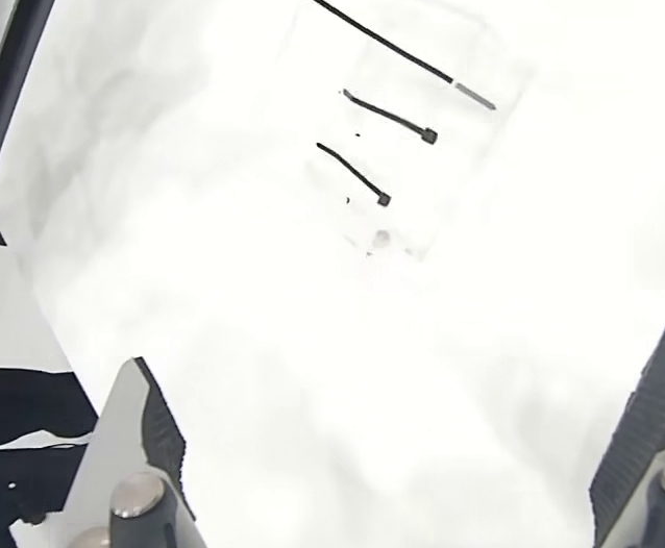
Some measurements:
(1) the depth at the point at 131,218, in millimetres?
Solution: 378 millimetres
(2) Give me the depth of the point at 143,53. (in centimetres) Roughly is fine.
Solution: 38 centimetres
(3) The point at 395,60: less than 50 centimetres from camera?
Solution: Yes
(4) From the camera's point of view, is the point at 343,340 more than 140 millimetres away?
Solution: Yes
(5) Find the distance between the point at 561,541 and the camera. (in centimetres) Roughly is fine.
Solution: 18 centimetres
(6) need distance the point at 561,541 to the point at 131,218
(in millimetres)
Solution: 334 millimetres
